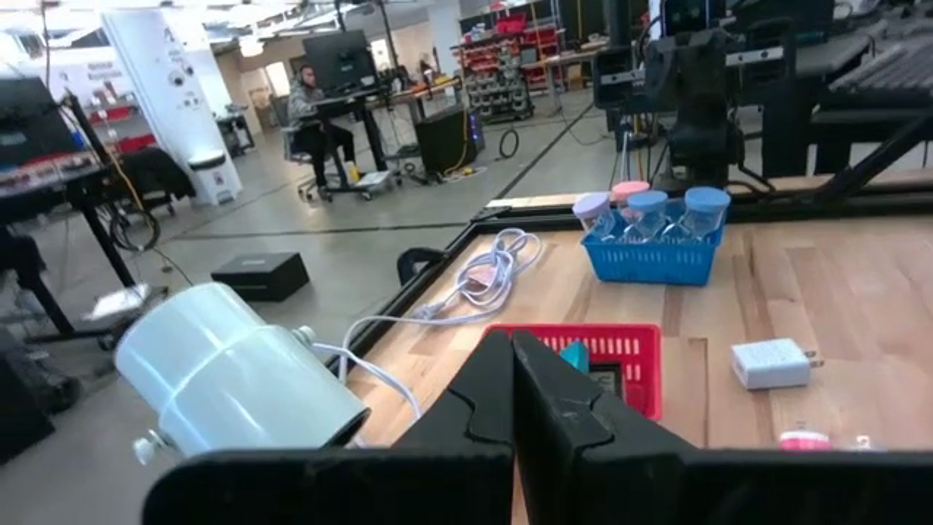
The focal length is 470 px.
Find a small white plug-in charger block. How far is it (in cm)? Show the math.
Position in the image: (773, 365)
Endpoints: (775, 340), (779, 387)
Span in the image = √((779 − 775)² + (387 − 340)²) = 47 px
Physical span ≈ 3.8 cm
Depth = focal length × physical span ÷ span in the image = 470 × 3.8 ÷ 47 = 38.0 cm
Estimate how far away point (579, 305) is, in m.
0.551
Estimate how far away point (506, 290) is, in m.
0.608
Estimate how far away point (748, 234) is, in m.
0.617
